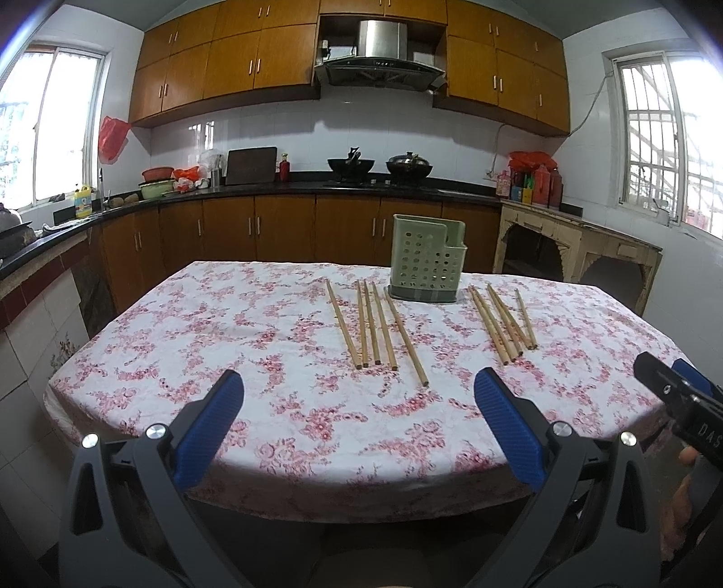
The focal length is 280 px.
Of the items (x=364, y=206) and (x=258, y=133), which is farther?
(x=258, y=133)

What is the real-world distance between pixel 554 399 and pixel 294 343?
34.6 centimetres

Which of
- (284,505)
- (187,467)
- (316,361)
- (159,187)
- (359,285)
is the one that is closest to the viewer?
(187,467)

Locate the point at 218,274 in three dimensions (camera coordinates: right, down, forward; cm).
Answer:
(-31.8, -4.6, 56.4)

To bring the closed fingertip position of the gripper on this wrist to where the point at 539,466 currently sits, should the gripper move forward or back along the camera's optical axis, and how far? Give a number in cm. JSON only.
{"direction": "back", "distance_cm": 7.2}

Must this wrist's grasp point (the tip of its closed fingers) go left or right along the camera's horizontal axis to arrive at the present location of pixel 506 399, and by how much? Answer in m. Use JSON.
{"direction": "right", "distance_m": 0.056}

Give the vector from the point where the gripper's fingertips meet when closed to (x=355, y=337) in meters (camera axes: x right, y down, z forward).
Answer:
(-0.007, 0.023, 0.251)

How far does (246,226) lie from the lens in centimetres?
159.5

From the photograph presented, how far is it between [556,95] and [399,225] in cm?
229.9

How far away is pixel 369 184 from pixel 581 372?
1643 mm

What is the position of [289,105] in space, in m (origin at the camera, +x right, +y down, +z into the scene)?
(-0.563, -1.502, 1.768)

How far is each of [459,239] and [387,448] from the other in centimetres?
40.2

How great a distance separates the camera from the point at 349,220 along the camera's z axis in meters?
1.612

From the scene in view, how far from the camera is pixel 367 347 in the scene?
0.359 meters

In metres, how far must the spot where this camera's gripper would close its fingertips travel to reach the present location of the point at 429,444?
0.148

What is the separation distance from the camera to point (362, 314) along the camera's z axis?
0.433 meters

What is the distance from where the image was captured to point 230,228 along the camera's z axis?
1.595 metres

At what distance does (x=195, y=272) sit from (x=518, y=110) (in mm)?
2204

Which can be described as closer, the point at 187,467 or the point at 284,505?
the point at 187,467

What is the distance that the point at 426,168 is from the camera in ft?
5.535

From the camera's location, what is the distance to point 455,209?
1587 millimetres

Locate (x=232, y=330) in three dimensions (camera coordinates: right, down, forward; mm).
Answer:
(-183, 50, 367)

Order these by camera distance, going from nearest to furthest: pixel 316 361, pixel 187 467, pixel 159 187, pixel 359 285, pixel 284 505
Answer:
1. pixel 187 467
2. pixel 284 505
3. pixel 316 361
4. pixel 359 285
5. pixel 159 187

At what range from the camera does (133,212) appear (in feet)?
4.064

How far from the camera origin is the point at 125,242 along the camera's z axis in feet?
3.944

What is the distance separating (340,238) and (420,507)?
1.559 meters
